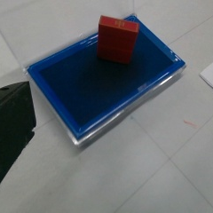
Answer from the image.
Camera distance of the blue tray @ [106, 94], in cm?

17.3

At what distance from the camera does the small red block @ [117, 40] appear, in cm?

16.3

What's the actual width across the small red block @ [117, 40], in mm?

32

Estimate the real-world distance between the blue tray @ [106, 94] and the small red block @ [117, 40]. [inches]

1.9

